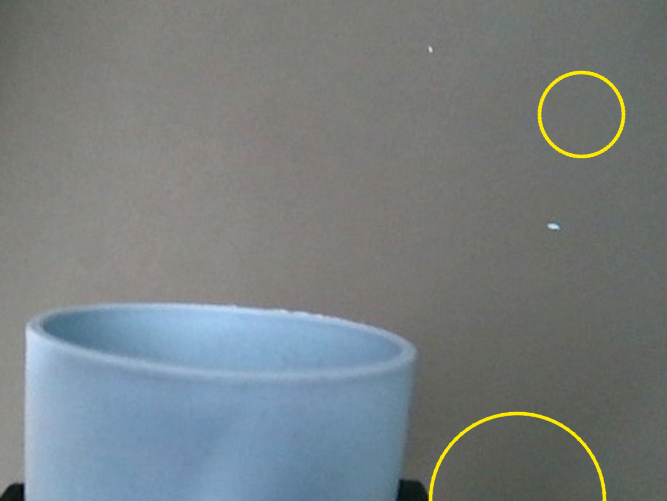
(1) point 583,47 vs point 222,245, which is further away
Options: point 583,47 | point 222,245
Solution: point 222,245
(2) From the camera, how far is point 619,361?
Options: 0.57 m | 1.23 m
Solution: 0.57 m
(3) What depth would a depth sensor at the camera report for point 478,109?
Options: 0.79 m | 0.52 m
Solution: 0.52 m
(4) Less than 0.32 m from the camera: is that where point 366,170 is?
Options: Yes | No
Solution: No
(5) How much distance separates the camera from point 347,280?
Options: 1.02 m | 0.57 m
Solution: 0.57 m
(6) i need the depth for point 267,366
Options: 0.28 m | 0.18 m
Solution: 0.18 m
